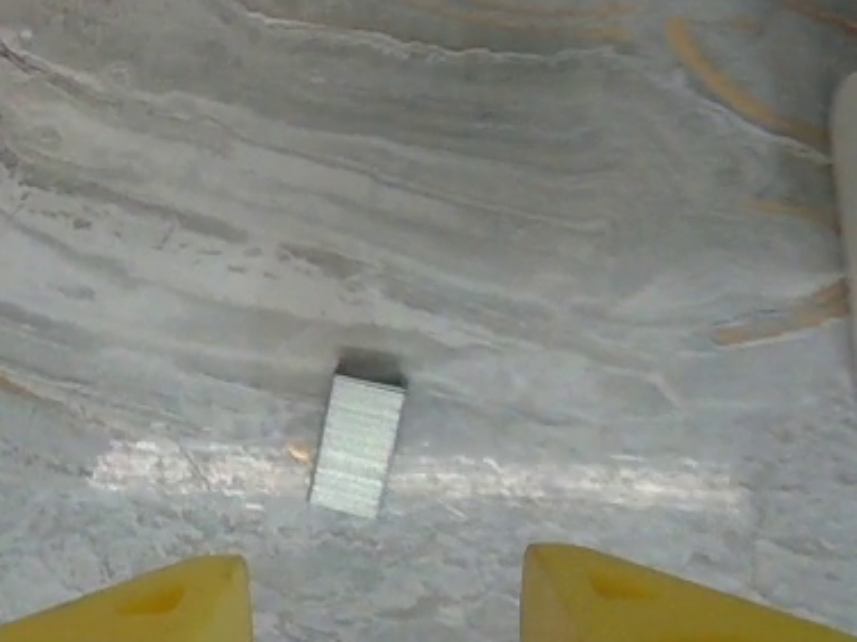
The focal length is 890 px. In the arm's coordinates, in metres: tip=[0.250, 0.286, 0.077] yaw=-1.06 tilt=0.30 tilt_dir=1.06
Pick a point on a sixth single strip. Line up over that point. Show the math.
Sixth single strip: pixel (356, 438)
Where the gripper would land: (439, 398)
Error right in the image: about -0.014 m
Error up in the image: about -0.007 m
Image right, in the arm's axes = (cos(yaw), sin(yaw)) = (cos(-1.06), sin(-1.06)) = (0.489, -0.872)
Image up, in the arm's axes = (-sin(yaw), cos(yaw)) = (0.872, 0.489)
Move = error right * image right + error up * image up = -0.014 * (0.489, -0.872) + (-0.007) * (0.872, 0.489) = (-0.013, 0.009) m
New position = tip + move = (0.250, 0.286) + (-0.013, 0.009) = (0.237, 0.295) m
Distance to move = sqrt((-0.013)^2 + 0.009^2) = 0.016 m
Lined up already (within 0.02 m)? 0.016 < 0.02, so yes
